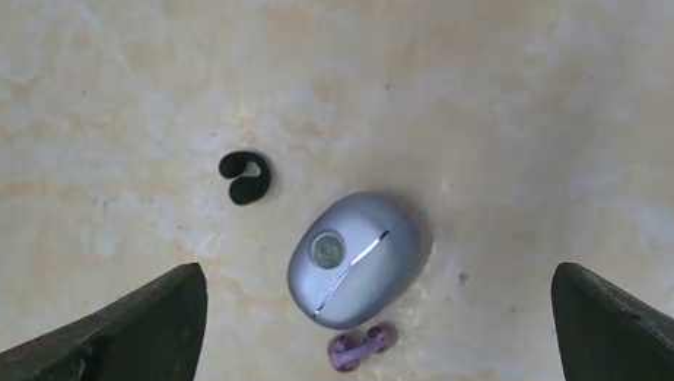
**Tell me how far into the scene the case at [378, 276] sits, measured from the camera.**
I'd say 26.6 centimetres.

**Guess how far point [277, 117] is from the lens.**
That's 31.1 centimetres.

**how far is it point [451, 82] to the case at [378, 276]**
Approximately 9.2 centimetres.

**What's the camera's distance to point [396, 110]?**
Close to 28.9 centimetres.

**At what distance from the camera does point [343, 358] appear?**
The camera is 28.1 centimetres from point [343, 358].

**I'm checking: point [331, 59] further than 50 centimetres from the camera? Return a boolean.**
false

